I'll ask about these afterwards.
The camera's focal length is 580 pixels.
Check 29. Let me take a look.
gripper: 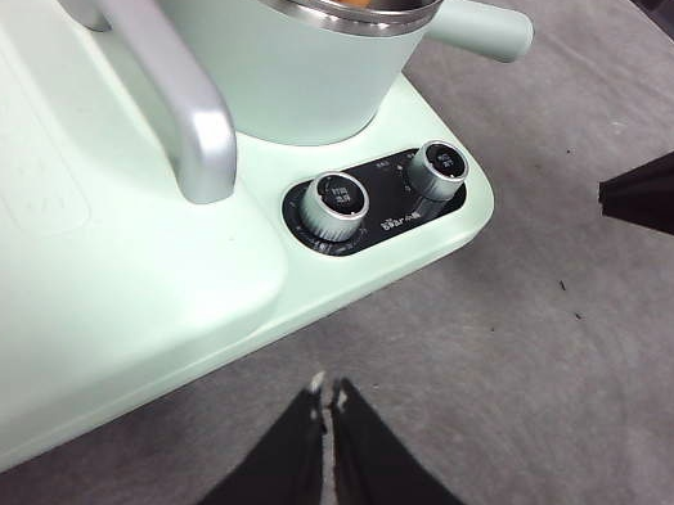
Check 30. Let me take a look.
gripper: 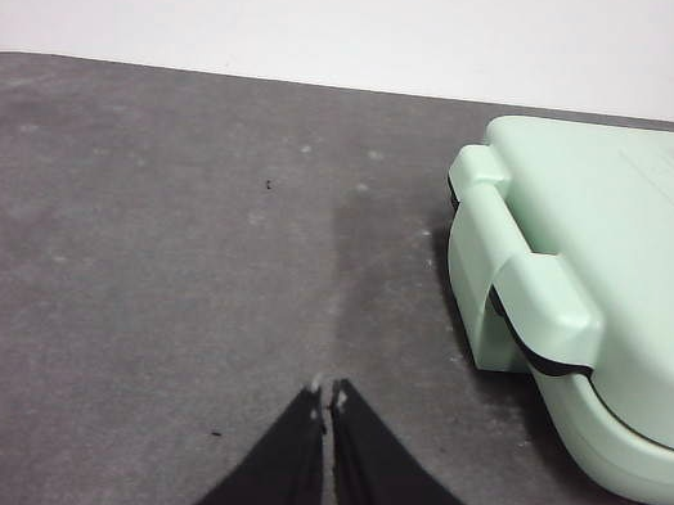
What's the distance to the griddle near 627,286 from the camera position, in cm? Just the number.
22.7
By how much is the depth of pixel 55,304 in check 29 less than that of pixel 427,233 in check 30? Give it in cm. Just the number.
21.8
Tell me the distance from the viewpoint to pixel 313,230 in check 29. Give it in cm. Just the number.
30.4
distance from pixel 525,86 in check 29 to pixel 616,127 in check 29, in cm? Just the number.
10.8
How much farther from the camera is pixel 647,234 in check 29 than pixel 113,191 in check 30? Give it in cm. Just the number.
10.5
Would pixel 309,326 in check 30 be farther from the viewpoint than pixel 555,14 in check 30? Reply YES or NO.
NO
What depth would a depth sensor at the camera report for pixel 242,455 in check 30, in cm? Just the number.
24.4
